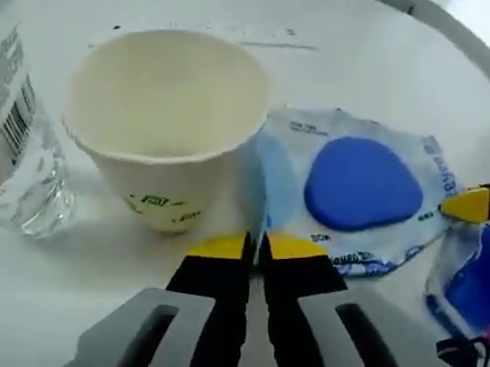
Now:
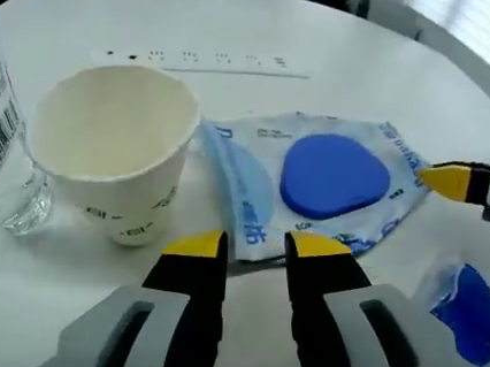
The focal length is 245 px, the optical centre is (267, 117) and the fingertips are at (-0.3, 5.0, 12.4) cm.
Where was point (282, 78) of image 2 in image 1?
[294, 50]
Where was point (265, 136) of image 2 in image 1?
[298, 130]
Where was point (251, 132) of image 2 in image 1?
[284, 124]
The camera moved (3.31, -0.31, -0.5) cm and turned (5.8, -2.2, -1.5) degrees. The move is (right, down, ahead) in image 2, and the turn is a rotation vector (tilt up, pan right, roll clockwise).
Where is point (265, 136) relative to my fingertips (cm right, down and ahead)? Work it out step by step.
Same point in image 1: (298, 130)
Lens distortion: small
With the camera's turn undone = (298, 130) rotated by (-5.8, 2.2, 1.5) degrees = (307, 156)
Shift in x = 307 - 265 = 42 px
Pixels from centre = 307 - 267 = 40 px
Depth = (focal length * move right - pixels from centre * move ahead) / shift = (245 * 3.31 - 40 * (-0.5)) / 42 = (810.95 - (-20)) / 42 = 830.95 / 42 = 19.8 cm
Right of the camera = (x - centre x) * depth / focal length = (265 - 267) * 19.8 / 245 = -0.2 cm
Down from the camera = (y - centre y) * depth / focal length = (136 - 117) * 19.8 / 245 = 1.5 cm
Offset = (right, down, depth) - fingertips = (-0.2, 1.5, 19.8) - (-0.3, 5.0, 12.4) = (0.1, -3.5, 7.4) cm
Between the fingers? no
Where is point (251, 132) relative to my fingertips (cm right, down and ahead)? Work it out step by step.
Same point in image 1: (284, 124)
Lens distortion: small
With the camera's turn undone = (284, 124) rotated by (-5.8, 2.2, 1.5) degrees = (293, 150)
Shift in x = 293 - 251 = 42 px
Pixels from centre = 293 - 267 = 26 px
Depth = (focal length * move right - pixels from centre * move ahead) / shift = (245 * 3.31 - 26 * (-0.5)) / 42 = (810.95 - (-13)) / 42 = 823.95 / 42 = 19.6 cm
Right of the camera = (x - centre x) * depth / focal length = (251 - 267) * 19.6 / 245 = -1.3 cm
Down from the camera = (y - centre y) * depth / focal length = (132 - 117) * 19.6 / 245 = 1.2 cm
Offset = (right, down, depth) - fingertips = (-1.3, 1.2, 19.6) - (-0.3, 5.0, 12.4) = (-1.0, -3.8, 7.2) cm
Between the fingers? no
